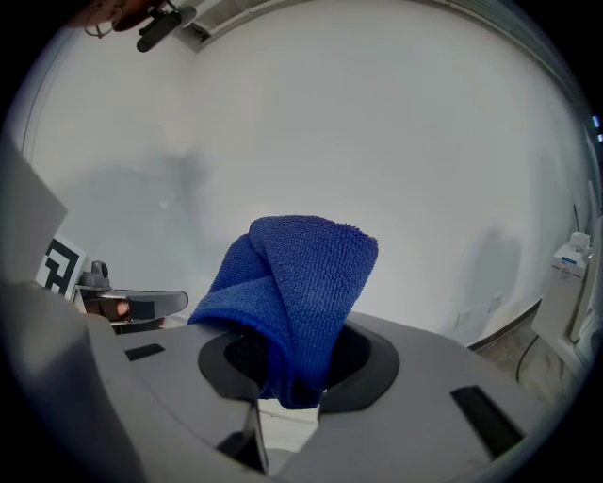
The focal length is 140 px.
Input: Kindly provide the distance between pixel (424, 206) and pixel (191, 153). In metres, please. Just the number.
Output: 1.04
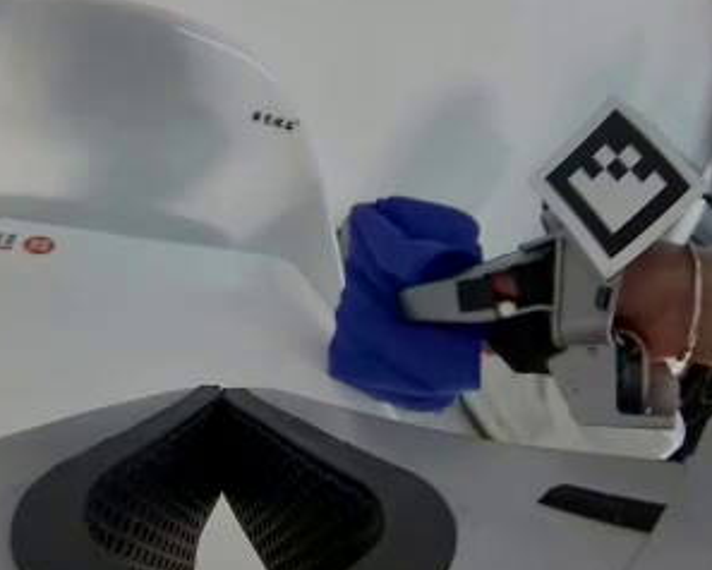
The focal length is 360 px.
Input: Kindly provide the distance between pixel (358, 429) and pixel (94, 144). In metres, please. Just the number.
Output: 0.29
